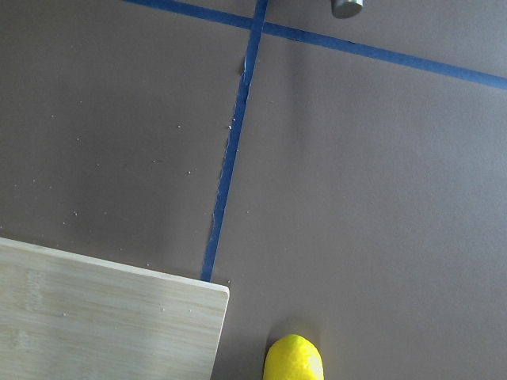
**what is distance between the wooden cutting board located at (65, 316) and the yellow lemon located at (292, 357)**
20.9 cm

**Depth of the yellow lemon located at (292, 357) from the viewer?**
Roughly 32.6 cm.

